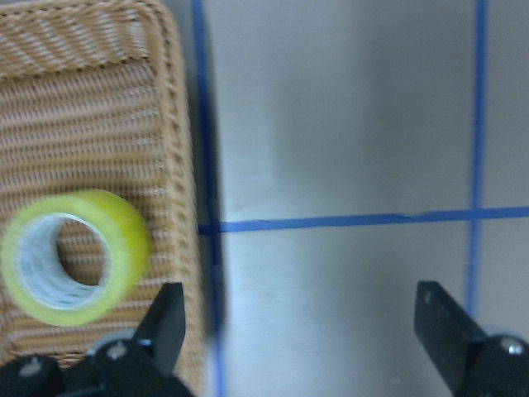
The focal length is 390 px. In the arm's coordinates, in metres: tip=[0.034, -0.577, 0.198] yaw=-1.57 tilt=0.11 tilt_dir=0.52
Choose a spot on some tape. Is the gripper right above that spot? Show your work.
Tape: pixel (37, 283)
Where the gripper would land: (300, 214)
Offset right in the picture: about -0.227 m
Offset up in the picture: about -0.053 m
Picture right, in the arm's axes = (cos(yaw), sin(yaw)) = (cos(-1.57), sin(-1.57)) = (0.001, -1.000)
Picture up, in the arm's axes = (-sin(yaw), cos(yaw)) = (1.000, 0.001)
Move = offset right * picture right + offset up * picture up = -0.227 * (0.001, -1.000) + (-0.053) * (1.000, 0.001) = (-0.053, 0.227) m
New position = tip + move = (0.034, -0.577) + (-0.053, 0.227) = (-0.019, -0.350) m
Distance to move = sqrt((-0.053)^2 + 0.227^2) = 0.233 m
Lined up (within 0.02 m)? 0.233 >= 0.02, so no
